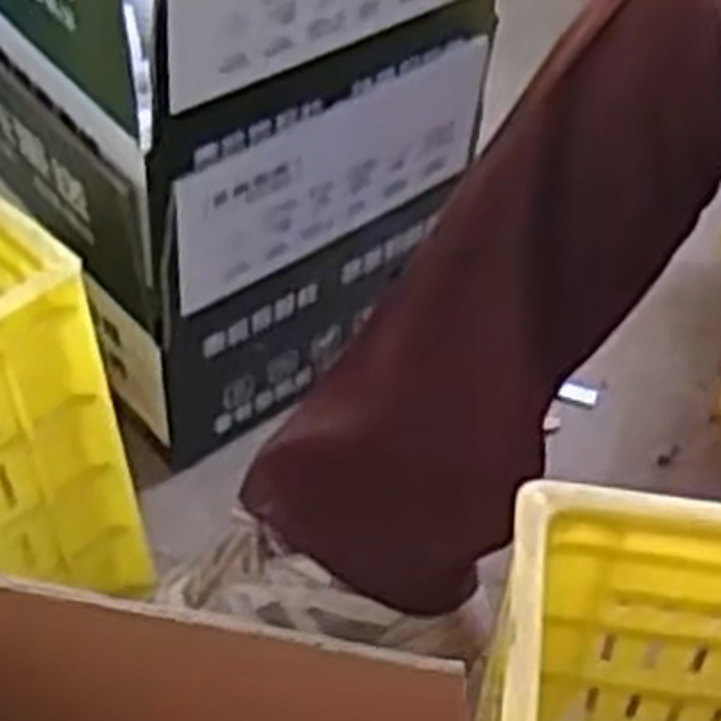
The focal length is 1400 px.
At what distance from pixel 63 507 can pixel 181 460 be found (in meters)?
0.174

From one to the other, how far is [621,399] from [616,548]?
38.0 centimetres

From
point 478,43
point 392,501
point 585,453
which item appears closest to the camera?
point 392,501

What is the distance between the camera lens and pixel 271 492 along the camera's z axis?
30.21 inches

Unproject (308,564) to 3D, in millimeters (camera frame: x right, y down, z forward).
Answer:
(-29, 112, 770)

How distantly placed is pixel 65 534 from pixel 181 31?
0.280 meters

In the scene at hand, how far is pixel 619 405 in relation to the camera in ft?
3.251

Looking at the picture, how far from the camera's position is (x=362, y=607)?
2.562 ft

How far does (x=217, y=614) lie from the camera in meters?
0.779

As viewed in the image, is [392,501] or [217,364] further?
[217,364]

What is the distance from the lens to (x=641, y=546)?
63.0 cm

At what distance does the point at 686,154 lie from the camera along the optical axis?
0.717m

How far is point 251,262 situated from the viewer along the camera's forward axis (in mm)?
837

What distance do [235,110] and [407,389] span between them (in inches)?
7.02

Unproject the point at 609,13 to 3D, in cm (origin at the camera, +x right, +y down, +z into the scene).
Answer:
(12.4, -17.3, 70.0)

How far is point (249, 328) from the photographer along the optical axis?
0.883 metres

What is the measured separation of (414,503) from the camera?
0.757 meters

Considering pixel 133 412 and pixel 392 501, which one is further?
pixel 133 412

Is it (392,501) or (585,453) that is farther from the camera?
(585,453)

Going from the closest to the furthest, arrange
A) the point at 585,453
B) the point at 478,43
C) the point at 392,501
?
the point at 392,501 → the point at 478,43 → the point at 585,453

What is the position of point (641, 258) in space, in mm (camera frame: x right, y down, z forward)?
(148, -54, 744)

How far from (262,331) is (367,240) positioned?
9.1 centimetres

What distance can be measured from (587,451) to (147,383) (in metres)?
0.300
